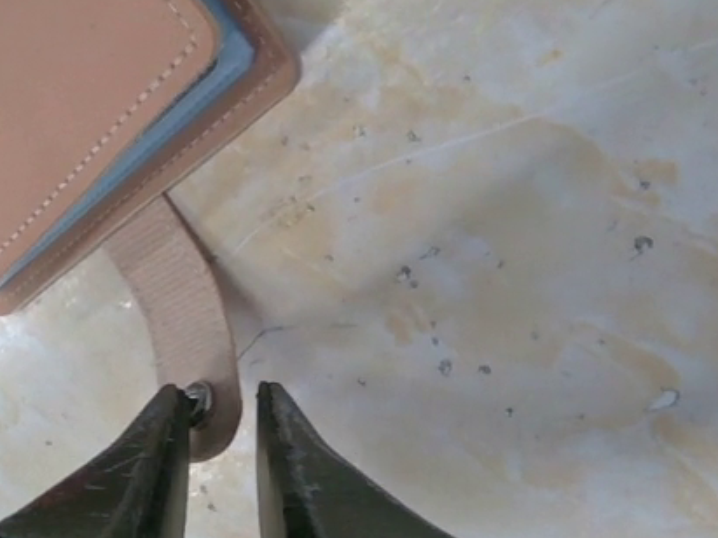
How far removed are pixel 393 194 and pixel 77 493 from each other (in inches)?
3.26

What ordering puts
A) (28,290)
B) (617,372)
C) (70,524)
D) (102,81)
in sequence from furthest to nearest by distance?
(28,290), (617,372), (102,81), (70,524)

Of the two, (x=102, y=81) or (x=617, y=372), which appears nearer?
(x=102, y=81)

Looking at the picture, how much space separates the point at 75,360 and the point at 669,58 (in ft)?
0.472

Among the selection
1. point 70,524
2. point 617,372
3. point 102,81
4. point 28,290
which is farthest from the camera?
point 28,290

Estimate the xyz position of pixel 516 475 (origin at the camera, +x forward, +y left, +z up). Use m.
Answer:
(0.161, -0.032, -0.043)

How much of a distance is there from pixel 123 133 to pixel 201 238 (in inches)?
1.62

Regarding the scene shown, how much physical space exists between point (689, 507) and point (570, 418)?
0.028 m

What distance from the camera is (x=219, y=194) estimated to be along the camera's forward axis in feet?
0.510

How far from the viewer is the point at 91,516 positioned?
78 millimetres

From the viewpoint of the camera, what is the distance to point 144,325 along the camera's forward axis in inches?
6.82

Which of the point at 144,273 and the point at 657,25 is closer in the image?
the point at 657,25

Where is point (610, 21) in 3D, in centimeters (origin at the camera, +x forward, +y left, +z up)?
(12.6, -3.8, 3.8)

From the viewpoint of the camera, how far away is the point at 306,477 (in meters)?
0.094

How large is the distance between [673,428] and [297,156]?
8.6 centimetres

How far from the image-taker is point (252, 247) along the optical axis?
0.518 feet

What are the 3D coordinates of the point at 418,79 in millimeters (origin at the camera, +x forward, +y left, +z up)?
(137, -10, 33)

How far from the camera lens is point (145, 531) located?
0.076 m

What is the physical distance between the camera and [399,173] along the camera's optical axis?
0.472 ft

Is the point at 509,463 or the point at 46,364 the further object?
the point at 46,364

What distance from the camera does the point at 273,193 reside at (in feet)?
0.499

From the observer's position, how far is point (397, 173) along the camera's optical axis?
0.144 m

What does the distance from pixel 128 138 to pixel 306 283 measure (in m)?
0.051
